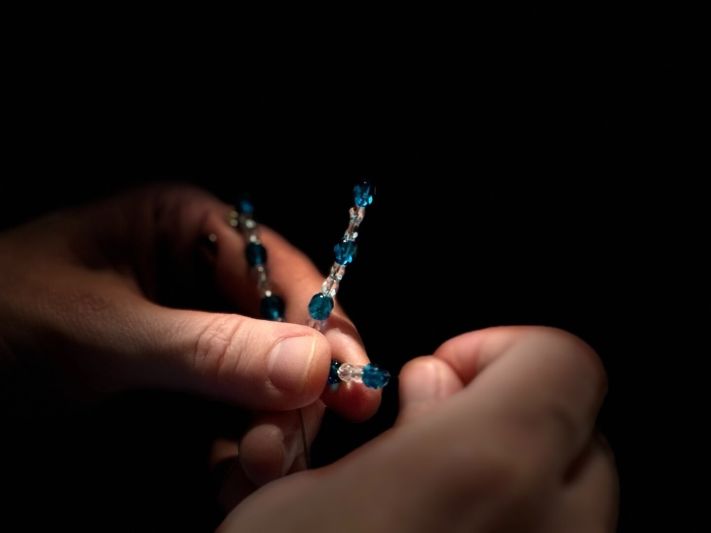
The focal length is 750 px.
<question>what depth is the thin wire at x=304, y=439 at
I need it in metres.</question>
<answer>The camera is 0.238 m from the thin wire at x=304, y=439.</answer>
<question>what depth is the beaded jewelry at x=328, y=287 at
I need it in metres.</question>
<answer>The camera is 0.251 m from the beaded jewelry at x=328, y=287.</answer>
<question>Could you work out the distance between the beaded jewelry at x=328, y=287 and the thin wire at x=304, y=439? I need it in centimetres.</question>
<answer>~5.0 cm</answer>
